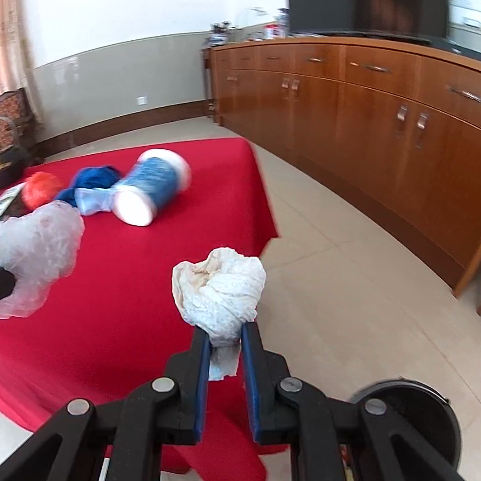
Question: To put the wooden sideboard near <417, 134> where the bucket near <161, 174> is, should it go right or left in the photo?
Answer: left

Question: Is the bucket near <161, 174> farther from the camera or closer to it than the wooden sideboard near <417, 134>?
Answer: closer

